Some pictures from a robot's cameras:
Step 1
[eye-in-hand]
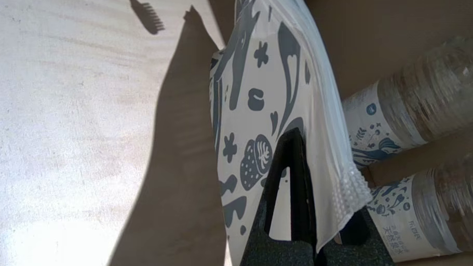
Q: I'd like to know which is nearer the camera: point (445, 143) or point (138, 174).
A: Point (138, 174).
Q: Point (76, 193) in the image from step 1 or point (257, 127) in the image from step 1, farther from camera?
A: Point (76, 193) in the image from step 1.
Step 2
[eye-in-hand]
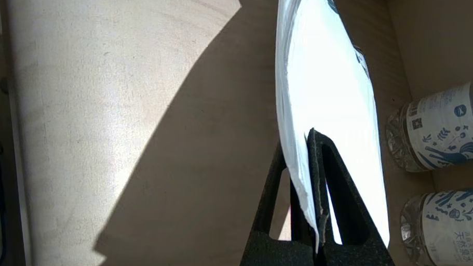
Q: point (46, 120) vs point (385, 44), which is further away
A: Point (385, 44).
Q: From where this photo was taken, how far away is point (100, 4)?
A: 18.9 centimetres.
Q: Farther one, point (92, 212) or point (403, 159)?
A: Point (403, 159).
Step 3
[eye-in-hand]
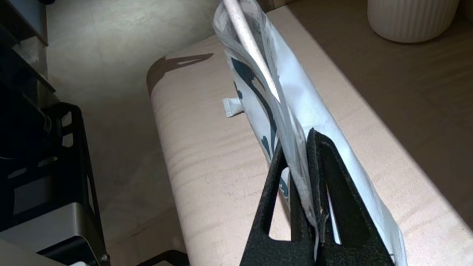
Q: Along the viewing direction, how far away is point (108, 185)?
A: 141.3 centimetres.
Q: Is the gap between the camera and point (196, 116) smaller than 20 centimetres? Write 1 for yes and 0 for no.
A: 0
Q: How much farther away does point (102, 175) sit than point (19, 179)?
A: 91.2 centimetres.
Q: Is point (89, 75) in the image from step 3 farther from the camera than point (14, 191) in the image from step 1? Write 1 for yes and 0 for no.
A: 1
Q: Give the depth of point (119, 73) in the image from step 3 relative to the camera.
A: 182.7 centimetres.
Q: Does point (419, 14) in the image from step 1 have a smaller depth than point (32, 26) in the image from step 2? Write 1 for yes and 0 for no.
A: 0
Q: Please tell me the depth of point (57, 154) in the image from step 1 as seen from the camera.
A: 19.7 centimetres.
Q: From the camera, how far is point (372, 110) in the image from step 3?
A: 31.6 centimetres.
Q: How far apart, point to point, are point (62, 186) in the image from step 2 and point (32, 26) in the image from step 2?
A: 8.2 centimetres.
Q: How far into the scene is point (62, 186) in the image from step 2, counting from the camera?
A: 16.1 centimetres.
